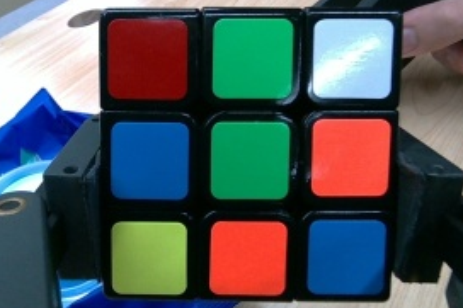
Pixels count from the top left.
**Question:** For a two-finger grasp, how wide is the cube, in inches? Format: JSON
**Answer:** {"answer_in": 2.4}

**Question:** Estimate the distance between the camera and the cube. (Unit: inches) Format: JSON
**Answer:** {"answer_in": 3.1}

